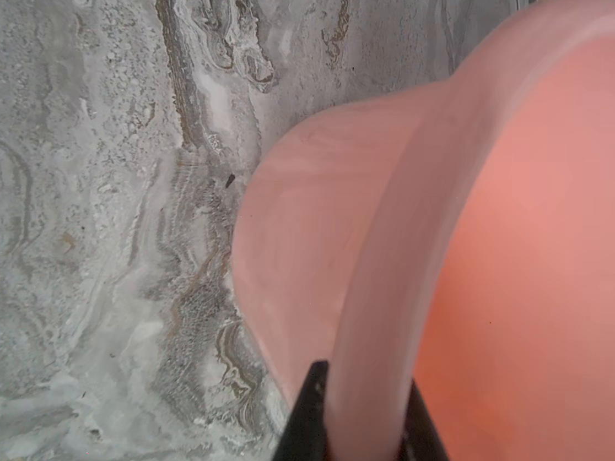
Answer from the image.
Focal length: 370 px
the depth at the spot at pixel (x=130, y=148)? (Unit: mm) About 201 mm.
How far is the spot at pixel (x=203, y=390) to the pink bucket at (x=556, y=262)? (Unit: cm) approx 21.7 cm
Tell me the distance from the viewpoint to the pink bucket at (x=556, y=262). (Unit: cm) Depth: 19.3 cm.
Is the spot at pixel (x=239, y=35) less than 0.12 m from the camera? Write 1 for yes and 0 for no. 0
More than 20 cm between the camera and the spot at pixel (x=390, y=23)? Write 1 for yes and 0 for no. 1
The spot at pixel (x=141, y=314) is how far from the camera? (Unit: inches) 8.7 in from the camera.
